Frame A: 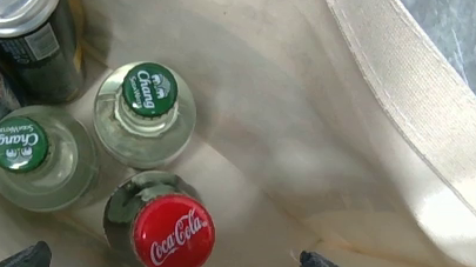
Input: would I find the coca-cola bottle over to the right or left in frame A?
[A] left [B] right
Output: A
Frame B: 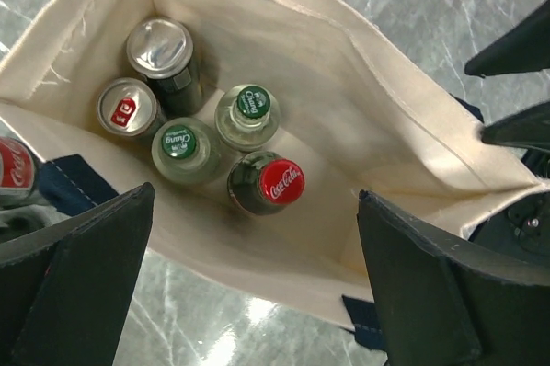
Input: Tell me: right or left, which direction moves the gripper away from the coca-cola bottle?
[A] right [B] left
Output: A
